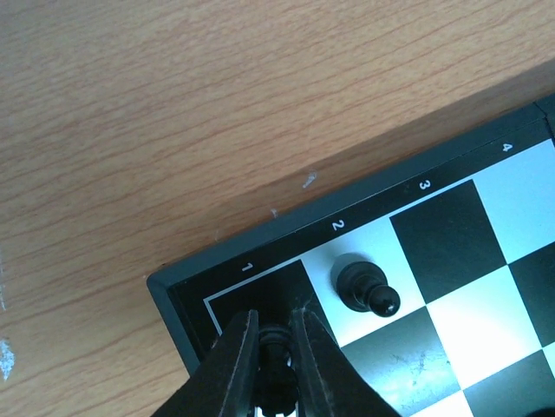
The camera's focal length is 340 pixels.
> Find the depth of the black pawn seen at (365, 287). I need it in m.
0.099
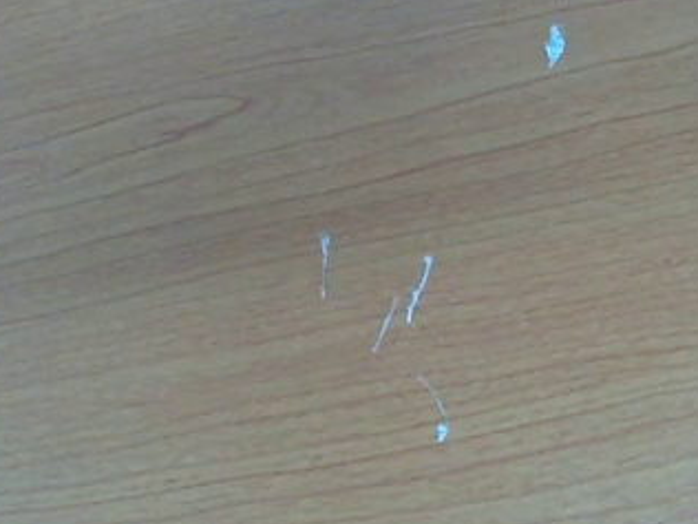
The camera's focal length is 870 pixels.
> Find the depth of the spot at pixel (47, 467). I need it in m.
0.274
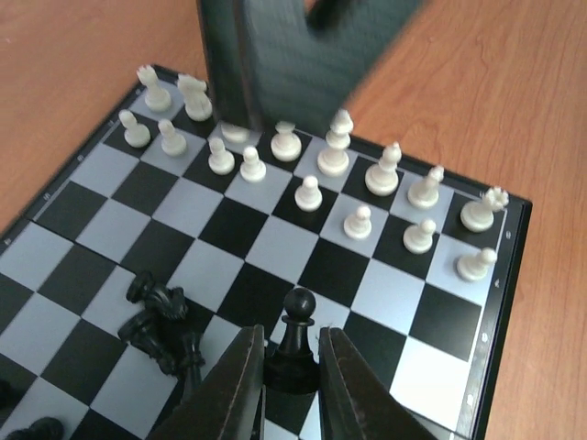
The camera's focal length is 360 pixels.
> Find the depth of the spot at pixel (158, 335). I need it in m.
0.176
